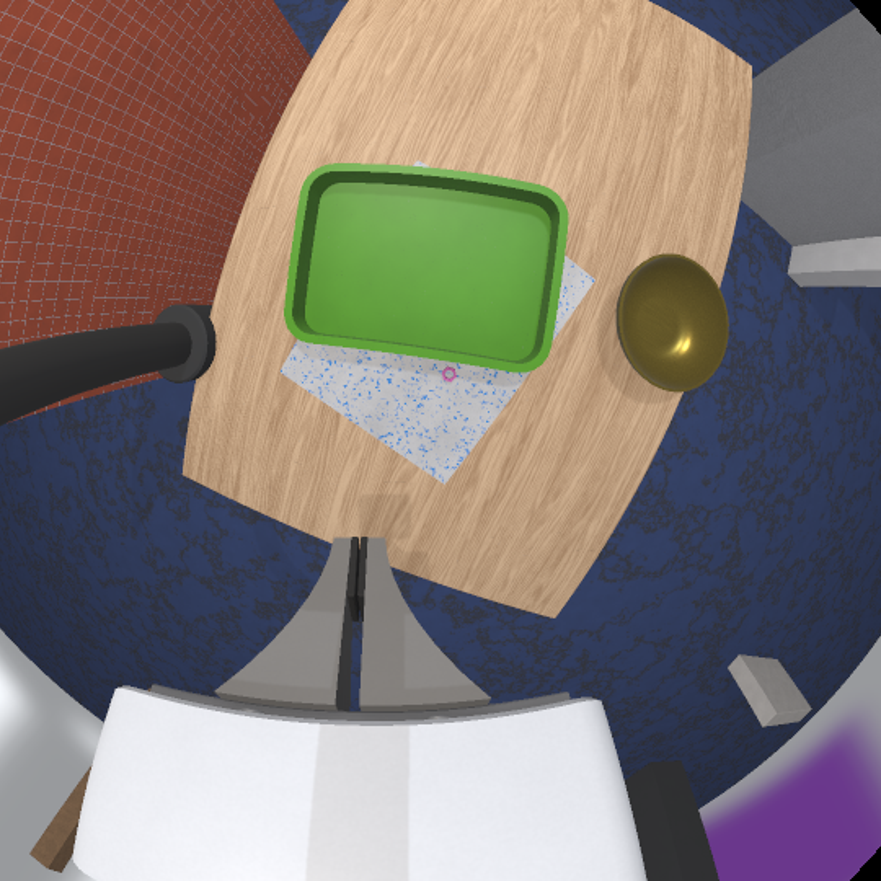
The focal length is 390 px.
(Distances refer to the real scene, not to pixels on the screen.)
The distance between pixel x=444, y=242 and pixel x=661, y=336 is 237 millimeters.
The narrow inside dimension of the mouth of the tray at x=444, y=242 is 155 millimeters.
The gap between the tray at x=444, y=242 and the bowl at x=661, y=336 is 55 millimeters.
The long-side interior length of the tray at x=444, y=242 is 223 millimeters.
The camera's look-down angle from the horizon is 74 degrees.
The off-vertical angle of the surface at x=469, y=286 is 90 degrees.
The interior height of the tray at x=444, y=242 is 32 millimeters.
